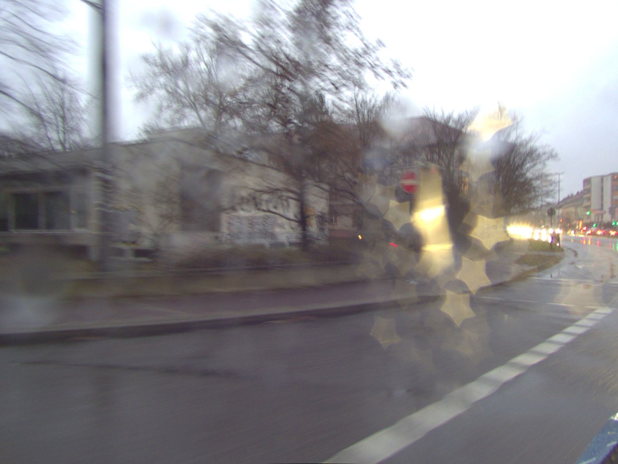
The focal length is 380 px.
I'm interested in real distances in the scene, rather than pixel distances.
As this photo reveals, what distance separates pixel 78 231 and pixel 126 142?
23.9 feet

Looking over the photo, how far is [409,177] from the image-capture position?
10.9 meters

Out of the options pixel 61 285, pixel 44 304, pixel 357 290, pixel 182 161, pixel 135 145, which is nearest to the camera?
pixel 44 304

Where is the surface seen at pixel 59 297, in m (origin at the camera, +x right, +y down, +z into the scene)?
(-4.82, 1.22, 7.49)

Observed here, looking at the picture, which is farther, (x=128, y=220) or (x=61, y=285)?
(x=128, y=220)

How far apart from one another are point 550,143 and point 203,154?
108 ft

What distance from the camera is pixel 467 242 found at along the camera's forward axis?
17.4 metres

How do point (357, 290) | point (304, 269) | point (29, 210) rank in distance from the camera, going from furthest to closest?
point (29, 210) → point (304, 269) → point (357, 290)

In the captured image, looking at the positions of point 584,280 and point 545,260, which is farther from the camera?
point 545,260

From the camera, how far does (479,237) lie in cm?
1994

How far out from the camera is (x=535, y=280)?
11.7 metres

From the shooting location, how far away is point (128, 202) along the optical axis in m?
17.0

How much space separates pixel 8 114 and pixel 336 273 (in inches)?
385

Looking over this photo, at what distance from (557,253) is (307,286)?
63.3 ft

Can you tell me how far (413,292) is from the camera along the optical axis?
8.90 meters

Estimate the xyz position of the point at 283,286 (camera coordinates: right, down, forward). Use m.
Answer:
(-0.60, 1.25, 9.18)

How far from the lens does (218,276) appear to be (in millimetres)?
8503

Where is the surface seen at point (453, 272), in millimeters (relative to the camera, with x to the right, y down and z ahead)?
(4964, 1347, 13065)

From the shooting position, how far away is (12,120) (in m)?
10.5

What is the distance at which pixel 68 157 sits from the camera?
35.0 ft

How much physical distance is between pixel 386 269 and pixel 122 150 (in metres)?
12.9

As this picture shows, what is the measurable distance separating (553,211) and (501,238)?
4102 millimetres

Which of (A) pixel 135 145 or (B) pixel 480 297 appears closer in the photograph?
(B) pixel 480 297
